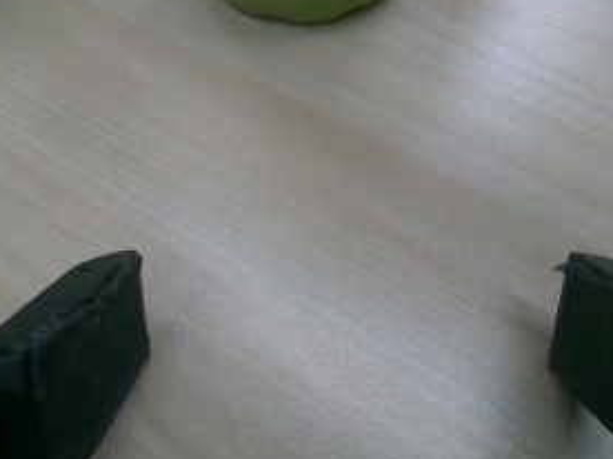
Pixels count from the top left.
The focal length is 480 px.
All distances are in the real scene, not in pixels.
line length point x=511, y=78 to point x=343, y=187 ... 6.3 centimeters
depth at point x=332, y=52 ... 14.5 centimeters
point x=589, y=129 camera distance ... 13.1 centimeters
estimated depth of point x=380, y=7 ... 15.5 centimeters
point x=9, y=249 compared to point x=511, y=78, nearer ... point x=9, y=249
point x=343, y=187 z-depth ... 12.2 centimeters
